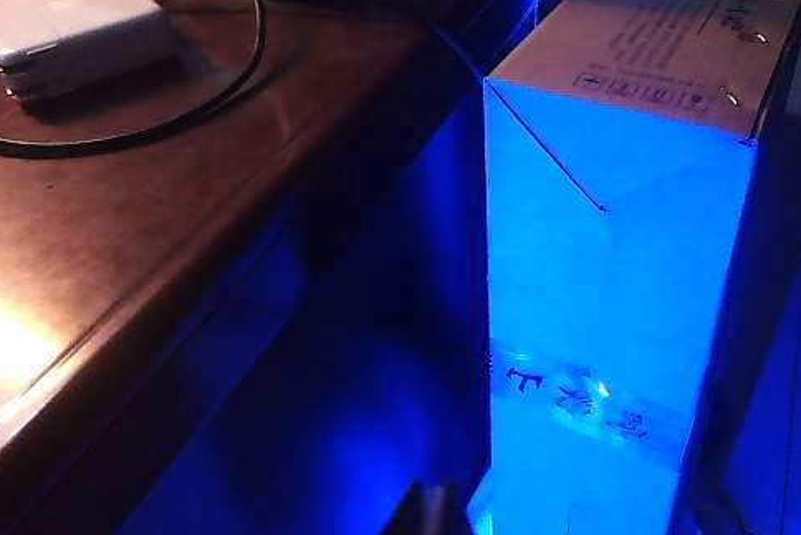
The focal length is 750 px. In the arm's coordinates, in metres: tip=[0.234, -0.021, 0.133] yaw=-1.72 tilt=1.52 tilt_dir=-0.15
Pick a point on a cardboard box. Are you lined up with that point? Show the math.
Cardboard box: pixel (642, 239)
Spot straight below the gripper: below the picture
Error right in the picture ~ 0.060 m
Error up in the picture ~ 0.204 m
Picture right, in the arm's axes = (cos(yaw), sin(yaw)) = (cos(-1.72), sin(-1.72)) = (-0.149, -0.989)
Picture up, in the arm's axes = (-sin(yaw), cos(yaw)) = (0.989, -0.149)
Move = error right * picture right + error up * picture up = 0.060 * (-0.149, -0.989) + 0.204 * (0.989, -0.149) = (0.193, -0.090) m
Goal = tip + move = (0.234, -0.021) + (0.193, -0.090) = (0.427, -0.111) m
Length of the move = sqrt(0.193**2 + (-0.090)**2) = 0.213 m
Lined up (within 0.02 m)? 0.213 >= 0.02, so no
